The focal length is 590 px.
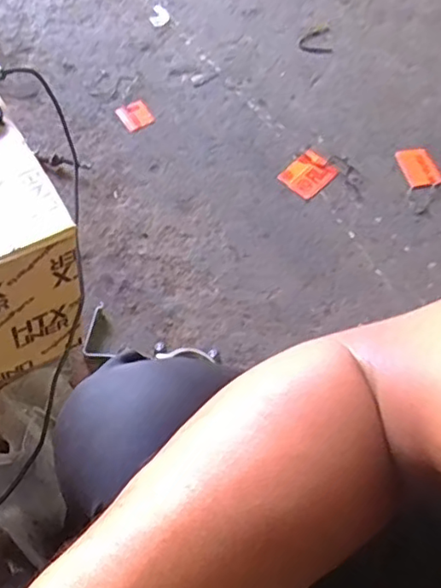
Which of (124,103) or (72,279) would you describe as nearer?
(72,279)

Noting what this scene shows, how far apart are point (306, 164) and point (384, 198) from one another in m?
0.13

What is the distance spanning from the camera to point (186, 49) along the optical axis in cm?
112.9

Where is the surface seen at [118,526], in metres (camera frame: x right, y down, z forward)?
(-0.035, 0.082, 0.196)

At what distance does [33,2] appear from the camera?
114.3 cm

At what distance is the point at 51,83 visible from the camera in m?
1.04

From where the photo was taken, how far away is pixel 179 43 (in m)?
1.13

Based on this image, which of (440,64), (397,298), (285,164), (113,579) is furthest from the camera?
(440,64)

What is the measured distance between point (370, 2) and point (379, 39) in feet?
0.30

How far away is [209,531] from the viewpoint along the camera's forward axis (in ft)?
0.67

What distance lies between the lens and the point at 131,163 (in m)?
0.98

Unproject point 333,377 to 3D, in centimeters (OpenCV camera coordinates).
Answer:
(4.7, 3.7, 26.1)

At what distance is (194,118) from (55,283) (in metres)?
0.62

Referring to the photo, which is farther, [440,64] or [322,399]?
[440,64]

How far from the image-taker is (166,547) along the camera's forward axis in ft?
0.63

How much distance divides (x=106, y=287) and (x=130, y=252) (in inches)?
2.89

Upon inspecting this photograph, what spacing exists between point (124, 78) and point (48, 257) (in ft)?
2.26

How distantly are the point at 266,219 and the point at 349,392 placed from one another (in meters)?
0.73

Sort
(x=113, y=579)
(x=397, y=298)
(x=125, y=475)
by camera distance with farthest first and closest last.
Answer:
(x=397, y=298), (x=125, y=475), (x=113, y=579)

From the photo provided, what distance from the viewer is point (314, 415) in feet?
0.81

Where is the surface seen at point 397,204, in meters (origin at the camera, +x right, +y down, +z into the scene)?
(0.265, -0.130, 1.024)

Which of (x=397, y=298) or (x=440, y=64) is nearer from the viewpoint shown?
(x=397, y=298)

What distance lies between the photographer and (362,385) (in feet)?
0.86
